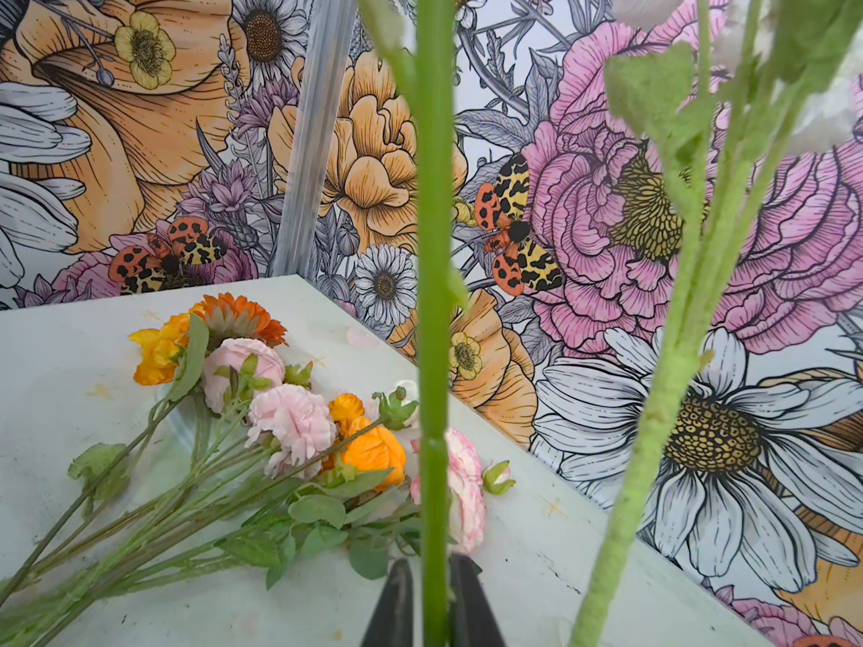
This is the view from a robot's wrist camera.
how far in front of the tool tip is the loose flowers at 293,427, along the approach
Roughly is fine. 21 cm.
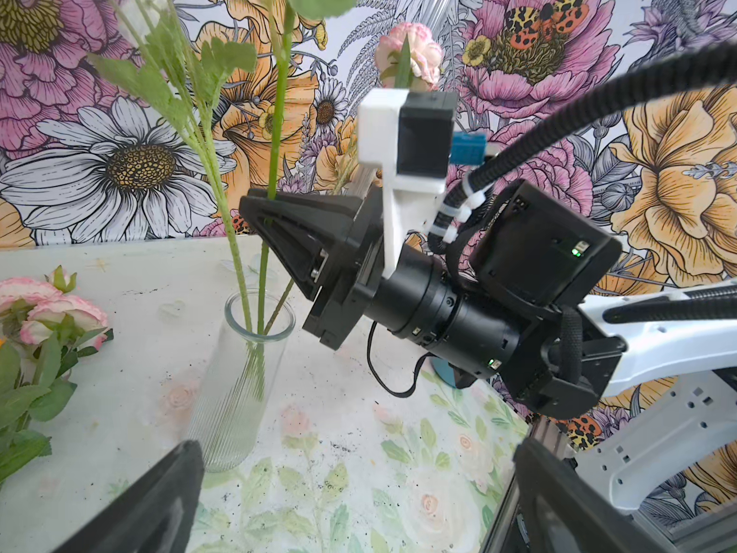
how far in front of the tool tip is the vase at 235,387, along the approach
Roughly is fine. 18 cm.
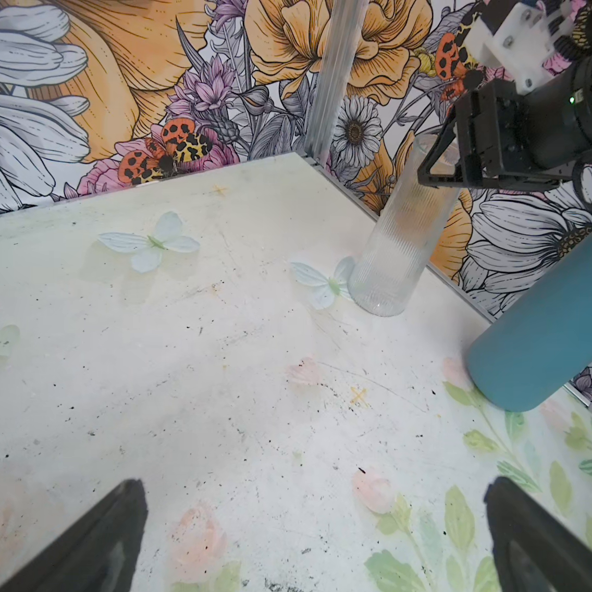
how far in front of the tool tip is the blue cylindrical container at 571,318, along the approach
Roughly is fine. 23 cm.
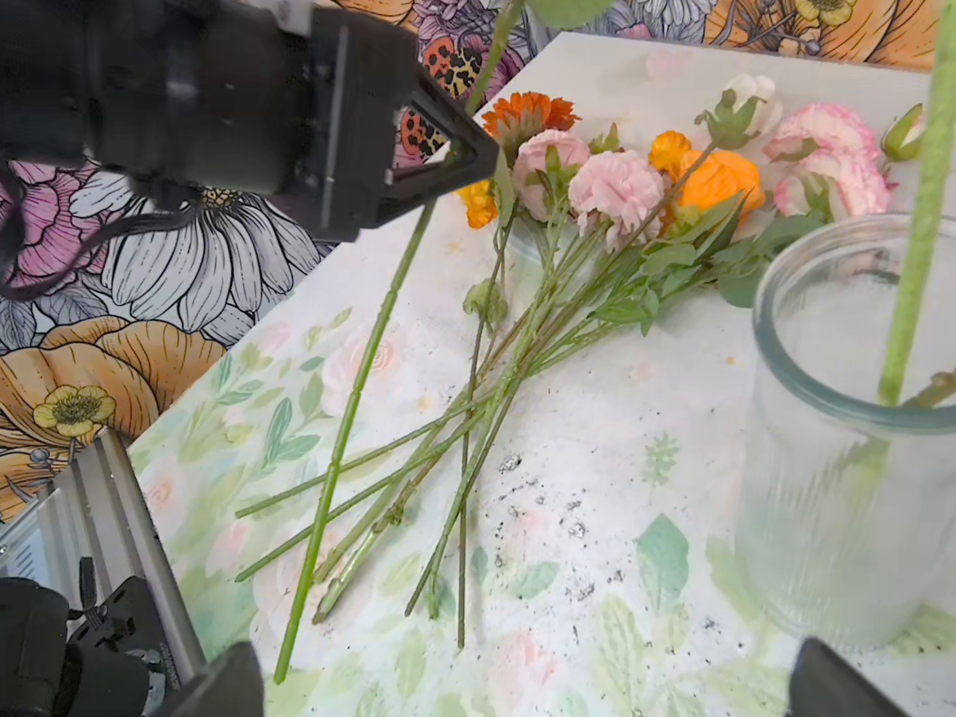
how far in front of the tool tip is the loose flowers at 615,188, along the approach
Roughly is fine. 36 cm.
